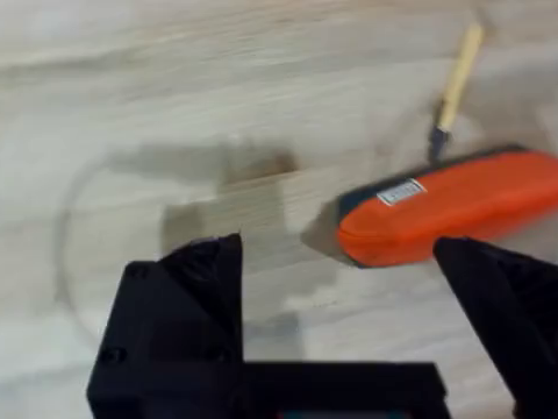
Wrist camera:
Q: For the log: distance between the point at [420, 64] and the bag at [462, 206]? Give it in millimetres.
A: 160 mm.
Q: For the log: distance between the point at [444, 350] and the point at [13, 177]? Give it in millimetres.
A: 464 mm.
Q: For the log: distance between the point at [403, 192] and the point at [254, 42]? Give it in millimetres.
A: 200 mm.
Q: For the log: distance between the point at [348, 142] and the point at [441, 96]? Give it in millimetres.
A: 109 mm.
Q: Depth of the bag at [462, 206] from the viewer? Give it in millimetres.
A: 376 mm.
